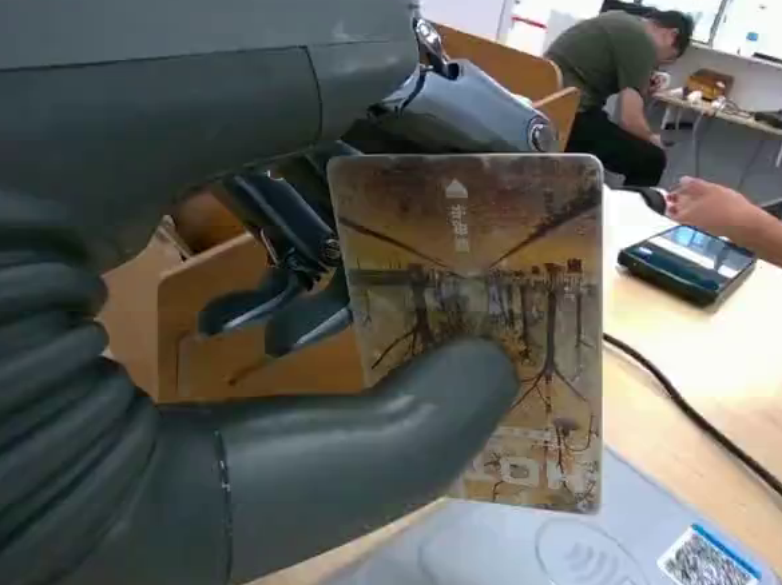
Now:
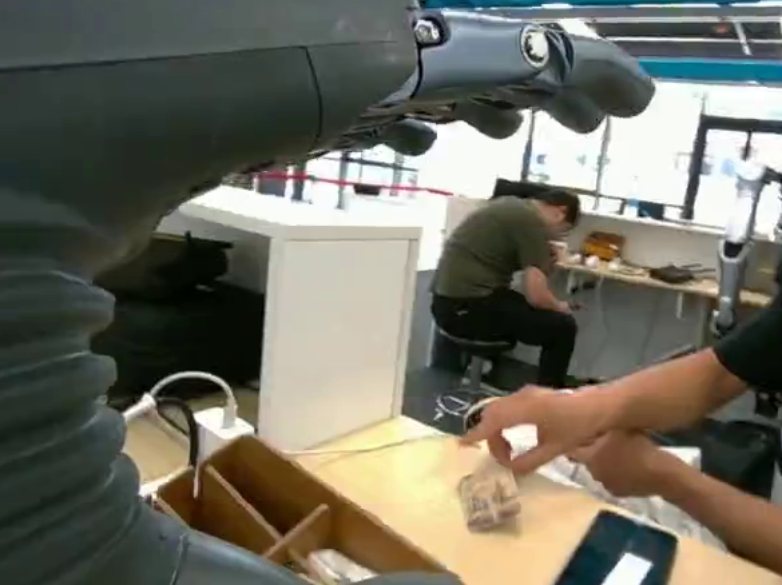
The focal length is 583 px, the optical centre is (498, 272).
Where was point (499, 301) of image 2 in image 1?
[587, 122]
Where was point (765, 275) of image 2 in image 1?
out of view
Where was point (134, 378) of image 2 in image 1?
hidden
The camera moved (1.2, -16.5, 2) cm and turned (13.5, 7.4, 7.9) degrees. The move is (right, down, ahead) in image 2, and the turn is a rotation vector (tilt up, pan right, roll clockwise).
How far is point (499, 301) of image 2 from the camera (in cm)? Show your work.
Match in image 1: (587, 122)
Lens distortion: small
Without the rotation = (587, 122) rotated by (-13.5, -7.4, -7.9) degrees = (498, 258)
Parallax in y = 258 − 301 = -43 px
Pixels from centre = 258 − 272 = -14 px
Depth = (focal length × move down − pixels from centre × move ahead) / parallax = (583 × (-16.5) − (-14) × 2) / (-43) = (-9619.5 − (-28)) / (-43) = -9591.5 / (-43) = 223.1 cm
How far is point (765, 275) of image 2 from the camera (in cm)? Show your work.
Match in image 1: out of view, so can't triangulate
Depth by eye ≈ 207.6 cm
